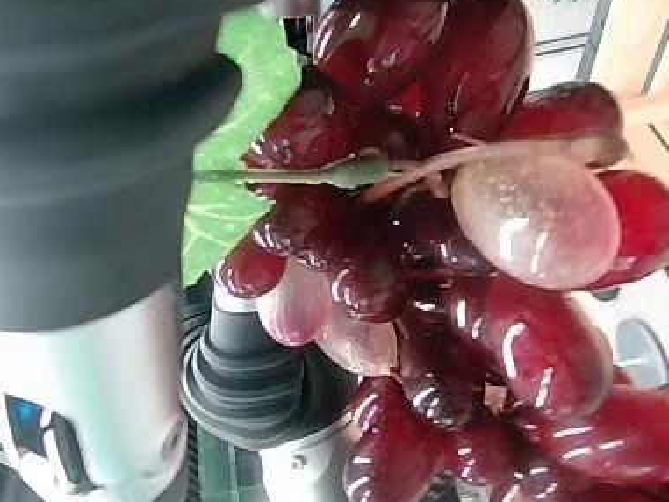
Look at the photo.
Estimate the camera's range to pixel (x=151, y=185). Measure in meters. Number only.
0.067

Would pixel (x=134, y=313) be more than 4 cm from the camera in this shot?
yes

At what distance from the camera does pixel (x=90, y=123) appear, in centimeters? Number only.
5.6

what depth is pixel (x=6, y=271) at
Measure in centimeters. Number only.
6.8

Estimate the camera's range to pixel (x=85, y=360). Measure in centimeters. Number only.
8.8

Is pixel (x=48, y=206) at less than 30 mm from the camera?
no

